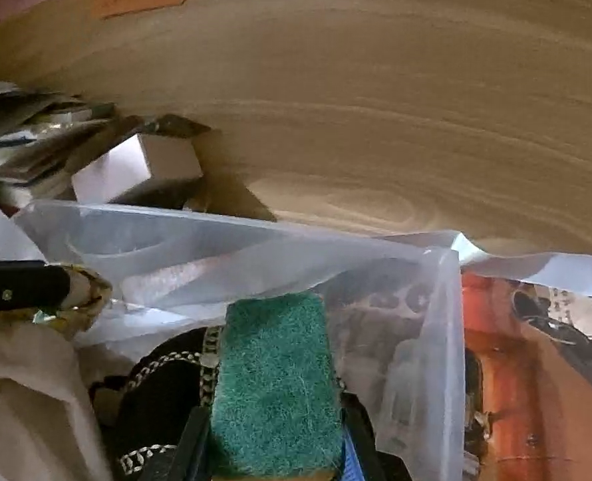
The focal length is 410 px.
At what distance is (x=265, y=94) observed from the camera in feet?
0.928

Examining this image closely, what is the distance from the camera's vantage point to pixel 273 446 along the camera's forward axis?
96 millimetres

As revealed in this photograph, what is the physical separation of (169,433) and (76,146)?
23.7 centimetres

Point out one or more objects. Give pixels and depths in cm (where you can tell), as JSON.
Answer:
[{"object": "clear plastic bin", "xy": [443, 347]}, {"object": "wooden back wall", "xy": [416, 81], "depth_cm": 24.6}]

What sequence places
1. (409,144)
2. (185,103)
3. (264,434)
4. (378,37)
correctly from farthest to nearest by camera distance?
(185,103), (409,144), (378,37), (264,434)

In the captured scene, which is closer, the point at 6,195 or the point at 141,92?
the point at 6,195

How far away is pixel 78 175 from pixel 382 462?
280 millimetres

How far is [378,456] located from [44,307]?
15.5 cm

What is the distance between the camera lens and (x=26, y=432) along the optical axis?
13.0cm

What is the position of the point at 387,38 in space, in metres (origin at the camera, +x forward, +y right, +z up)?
(0.238, 0.059, 0.133)

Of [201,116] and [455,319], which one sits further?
[201,116]

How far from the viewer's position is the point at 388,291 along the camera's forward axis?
0.204 metres

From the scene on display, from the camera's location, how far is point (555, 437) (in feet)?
0.569

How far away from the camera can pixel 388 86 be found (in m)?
0.255

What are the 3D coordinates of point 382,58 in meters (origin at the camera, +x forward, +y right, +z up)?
(0.246, 0.056, 0.121)

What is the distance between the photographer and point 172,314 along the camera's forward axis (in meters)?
0.250

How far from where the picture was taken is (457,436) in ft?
0.329

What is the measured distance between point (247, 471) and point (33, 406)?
0.112m
